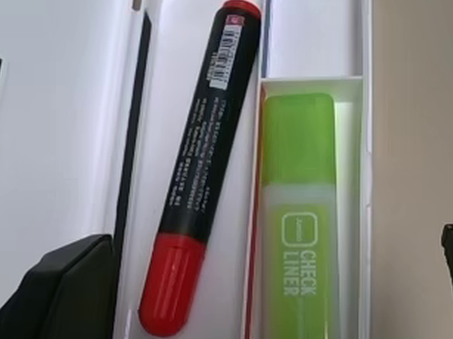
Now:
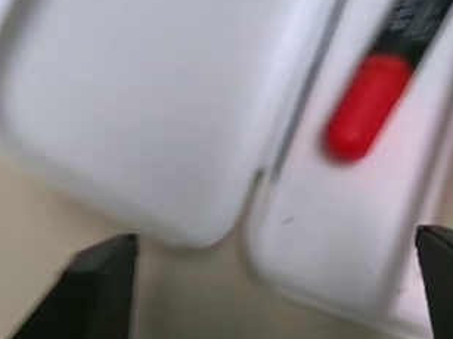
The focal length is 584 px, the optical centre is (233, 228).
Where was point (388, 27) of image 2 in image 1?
[170, 203]
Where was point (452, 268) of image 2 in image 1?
on the gripper
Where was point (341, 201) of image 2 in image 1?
out of view
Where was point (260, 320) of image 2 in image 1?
out of view
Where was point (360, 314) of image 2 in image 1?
out of view
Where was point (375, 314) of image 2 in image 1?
out of view
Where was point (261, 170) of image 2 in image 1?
out of view
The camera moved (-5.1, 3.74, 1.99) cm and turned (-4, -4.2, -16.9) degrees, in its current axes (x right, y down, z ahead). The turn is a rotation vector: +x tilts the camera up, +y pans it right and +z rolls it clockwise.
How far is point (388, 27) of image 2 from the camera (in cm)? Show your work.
In image 1: (170, 203)
Lens distortion: small
With the camera's turn undone = (170, 203) rotated by (4, 4.2, 16.9) degrees = (228, 152)
Shift in x = 228 - 388 = -160 px
Pixels from centre = 228 - 233 = -5 px
Depth = (focal length × move right - pixels from centre × move ahead) / shift = (584 × (-5.1) - (-5) × 1.99) / (-160) = (-2978.4 - (-9.95)) / (-160) = -2968.45 / (-160) = 18.6 cm
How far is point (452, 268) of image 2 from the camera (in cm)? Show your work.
In image 1: it moves with the camera, so can't triangulate
Depth by eye ≈ 10.6 cm
